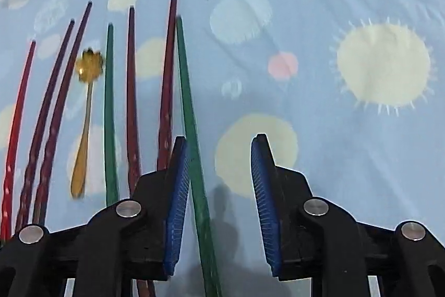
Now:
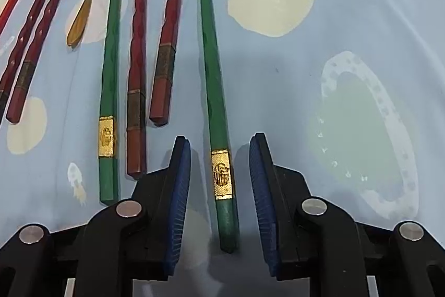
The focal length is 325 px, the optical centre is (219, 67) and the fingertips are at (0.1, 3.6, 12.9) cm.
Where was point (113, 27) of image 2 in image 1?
[111, 182]
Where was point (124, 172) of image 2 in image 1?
out of view
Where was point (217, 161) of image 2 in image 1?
out of view
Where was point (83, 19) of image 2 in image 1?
[82, 167]
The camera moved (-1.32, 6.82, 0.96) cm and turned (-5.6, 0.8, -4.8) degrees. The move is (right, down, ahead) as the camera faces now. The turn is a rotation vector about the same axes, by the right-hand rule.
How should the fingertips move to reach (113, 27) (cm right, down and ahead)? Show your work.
Same point in image 1: (111, 182)
Lens distortion: too large to triangulate
Depth ≈ 17.4 cm
Right of the camera ≈ -5.9 cm
Down from the camera ≈ -2.2 cm
From the fingertips = (right, down, depth) − fingertips = (-5.9, -2.2, 17.4) − (0.1, 3.6, 12.9) = (-6.0, -5.8, 4.5) cm
Between the fingers? no
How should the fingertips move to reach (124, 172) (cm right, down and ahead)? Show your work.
Same point in image 1: out of view, so can't triangulate
Depth ≈ 12.9 cm
Right of the camera ≈ -4.0 cm
Down from the camera ≈ 4.5 cm
From the fingertips = (right, down, depth) − fingertips = (-4.0, 4.5, 12.9) − (0.1, 3.6, 12.9) = (-4.1, 0.9, 0.0) cm
Between the fingers? maybe
